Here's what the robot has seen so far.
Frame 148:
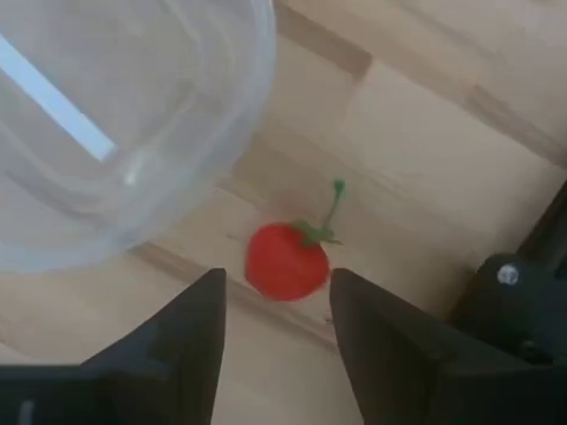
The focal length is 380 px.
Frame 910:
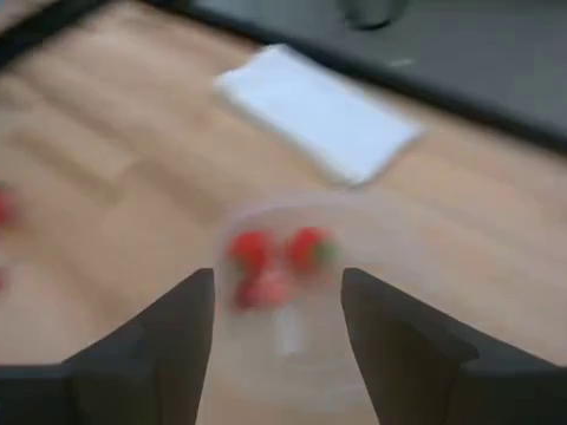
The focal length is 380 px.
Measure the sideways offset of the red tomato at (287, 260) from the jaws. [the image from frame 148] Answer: For the red tomato at (287, 260): 0.008 meters to the right.
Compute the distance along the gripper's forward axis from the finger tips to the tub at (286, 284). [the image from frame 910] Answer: Estimated 0.198 meters.
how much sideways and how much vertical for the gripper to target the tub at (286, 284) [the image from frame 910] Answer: Shift 0.023 meters to the right and 0.121 meters down.
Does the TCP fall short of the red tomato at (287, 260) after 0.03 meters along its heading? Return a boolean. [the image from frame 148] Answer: true
